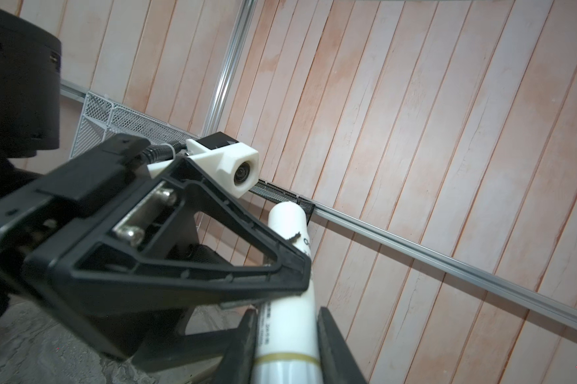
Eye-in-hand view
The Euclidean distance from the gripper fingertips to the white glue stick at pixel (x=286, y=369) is 3.3 cm.
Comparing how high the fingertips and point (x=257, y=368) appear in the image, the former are higher.
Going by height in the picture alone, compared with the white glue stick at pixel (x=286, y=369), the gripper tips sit higher.
